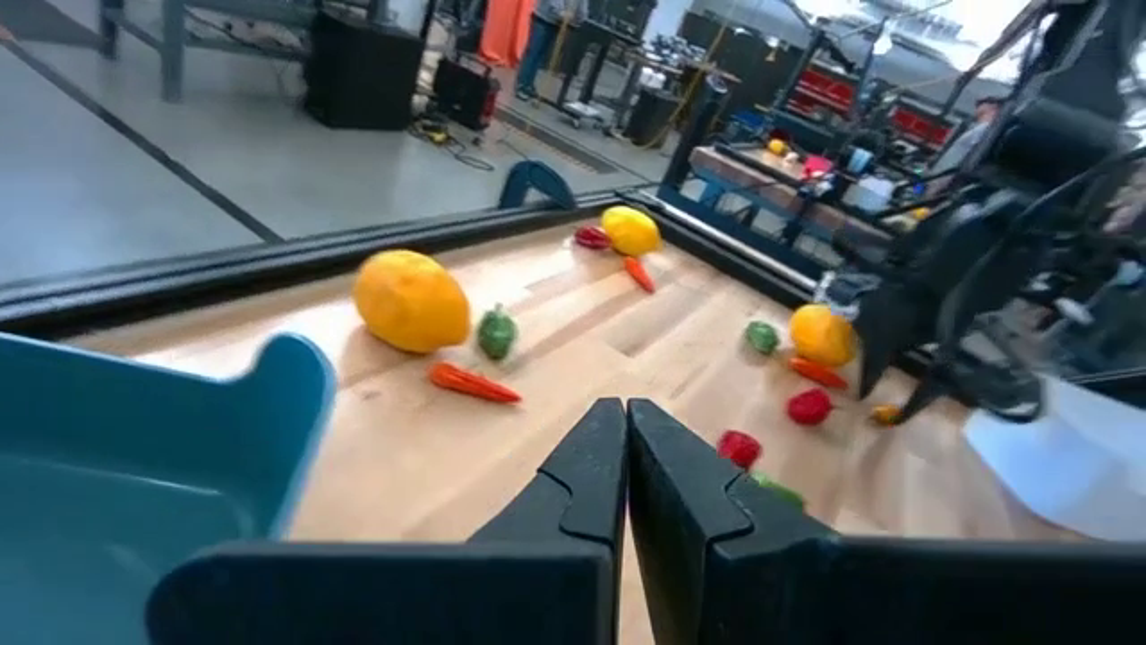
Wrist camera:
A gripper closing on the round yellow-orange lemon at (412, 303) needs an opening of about 0.07 meters.
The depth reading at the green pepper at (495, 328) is 0.39 meters.
